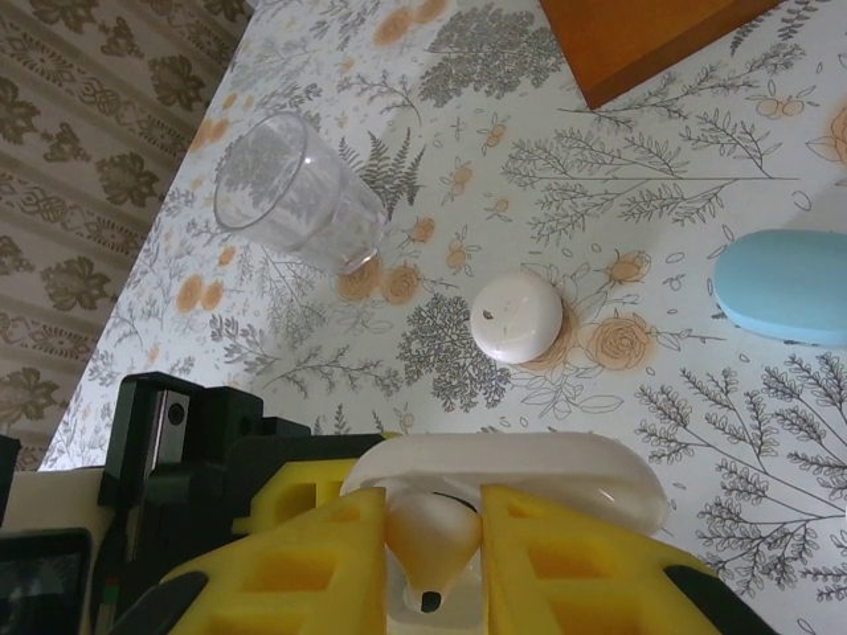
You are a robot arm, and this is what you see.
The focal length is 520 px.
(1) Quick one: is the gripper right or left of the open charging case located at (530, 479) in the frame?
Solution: left
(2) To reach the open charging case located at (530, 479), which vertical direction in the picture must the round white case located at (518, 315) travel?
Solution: down
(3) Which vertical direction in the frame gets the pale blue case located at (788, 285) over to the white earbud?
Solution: down
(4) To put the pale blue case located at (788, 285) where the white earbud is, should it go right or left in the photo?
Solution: left
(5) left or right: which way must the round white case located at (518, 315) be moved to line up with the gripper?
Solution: left
